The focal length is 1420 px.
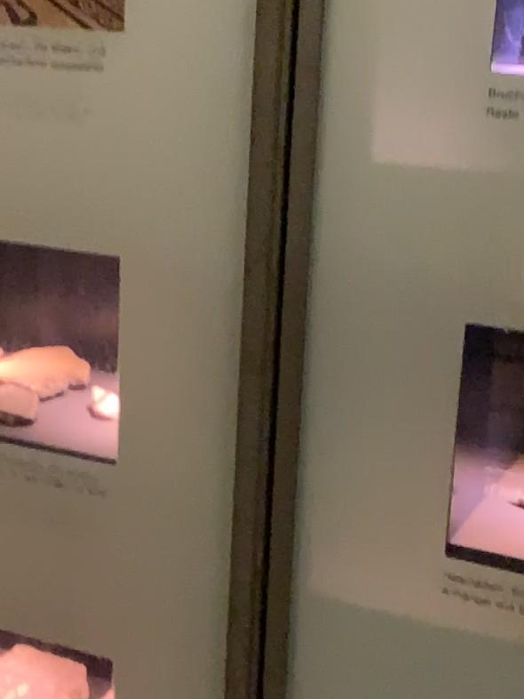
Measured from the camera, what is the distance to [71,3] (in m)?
0.93

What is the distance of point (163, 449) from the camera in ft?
3.22

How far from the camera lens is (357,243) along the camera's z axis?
0.88 metres

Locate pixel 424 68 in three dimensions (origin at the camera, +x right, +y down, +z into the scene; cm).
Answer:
(10, -16, 84)

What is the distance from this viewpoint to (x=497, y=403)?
0.87m

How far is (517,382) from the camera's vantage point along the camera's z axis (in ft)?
2.86

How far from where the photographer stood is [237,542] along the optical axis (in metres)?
0.96

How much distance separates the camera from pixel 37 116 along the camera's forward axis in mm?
959

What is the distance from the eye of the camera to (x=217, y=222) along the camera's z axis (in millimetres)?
927

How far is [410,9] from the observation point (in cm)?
83

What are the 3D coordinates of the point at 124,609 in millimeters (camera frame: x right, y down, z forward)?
(-99, 186, 1023)
